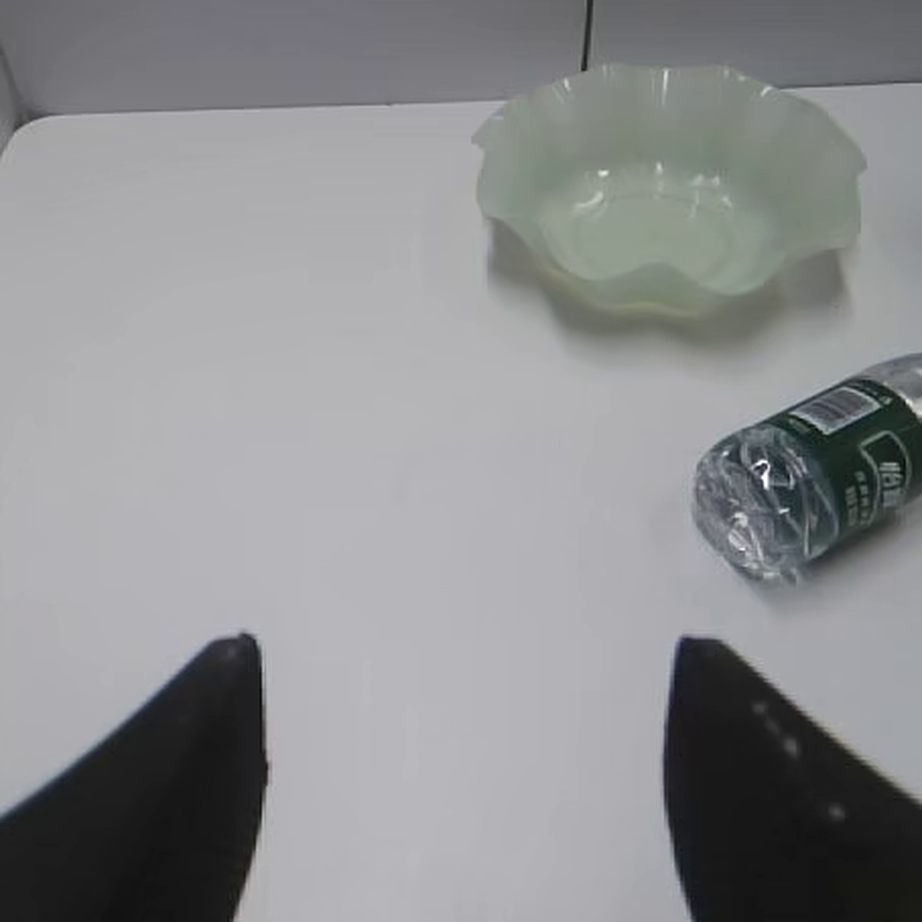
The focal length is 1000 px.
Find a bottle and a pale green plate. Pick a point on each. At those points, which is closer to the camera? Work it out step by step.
Bottle: at (797, 482), depth ≈ 39.0 cm
Pale green plate: at (663, 187), depth ≈ 62.0 cm
Depths: 39.0 < 62.0
Closer to the camera: bottle
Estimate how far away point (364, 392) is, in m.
0.507
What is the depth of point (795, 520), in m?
0.392
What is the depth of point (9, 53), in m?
0.677
